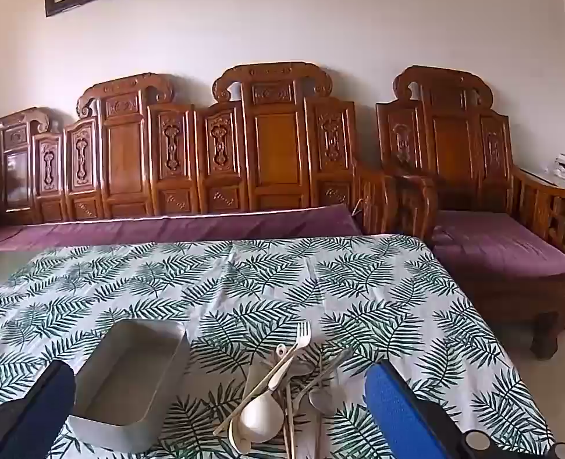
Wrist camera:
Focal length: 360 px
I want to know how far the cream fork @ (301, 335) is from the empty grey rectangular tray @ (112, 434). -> 32.7 cm.
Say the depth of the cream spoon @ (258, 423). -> 36.4 cm.
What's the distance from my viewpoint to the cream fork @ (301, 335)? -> 55.5 cm.
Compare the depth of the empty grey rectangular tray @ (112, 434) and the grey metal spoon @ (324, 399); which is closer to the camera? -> The empty grey rectangular tray.
